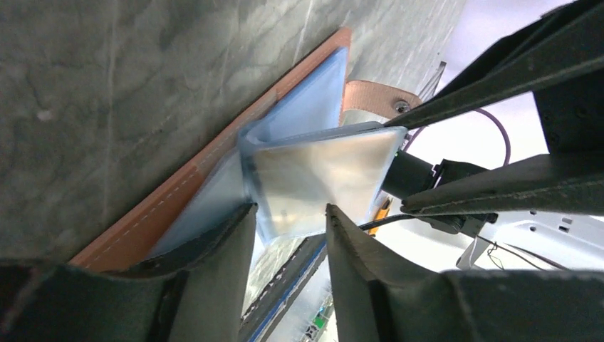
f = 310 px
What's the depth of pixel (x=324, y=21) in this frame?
Approximately 133 millimetres.
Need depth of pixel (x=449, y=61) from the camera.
The camera is 582 millimetres from pixel (x=449, y=61).
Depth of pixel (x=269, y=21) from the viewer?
About 102 millimetres from the camera.
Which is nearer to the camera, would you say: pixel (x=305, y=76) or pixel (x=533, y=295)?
Pixel (x=533, y=295), I think.
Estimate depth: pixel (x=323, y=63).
Its depth is about 146 millimetres.
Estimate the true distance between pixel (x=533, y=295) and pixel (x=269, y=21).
Around 101 millimetres, point to point.
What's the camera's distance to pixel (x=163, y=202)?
Close to 94 millimetres.
